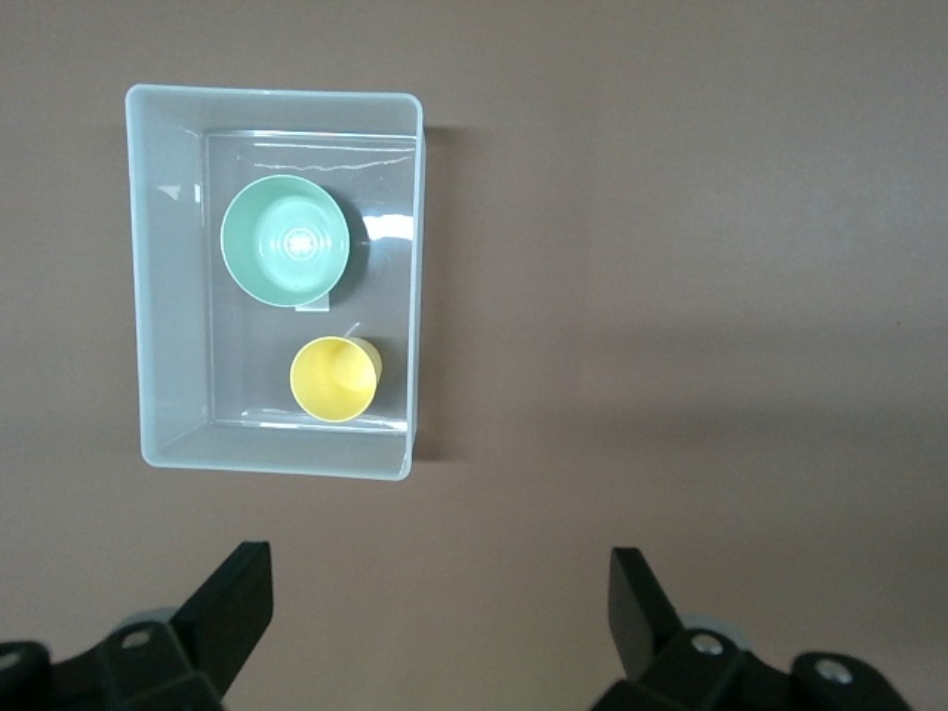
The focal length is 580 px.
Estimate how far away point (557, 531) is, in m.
0.608
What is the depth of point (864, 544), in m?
0.600
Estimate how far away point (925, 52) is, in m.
0.527
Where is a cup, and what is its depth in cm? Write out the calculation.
Pixel: (285, 230)
Opposite edges: (285, 175), (285, 305)
Apparent span = 305 - 175 = 130 px
Actual span ≈ 12.5 cm
Depth = focal length * actual span / apparent span = 580 * 12.5 / 130 = 55.8 cm
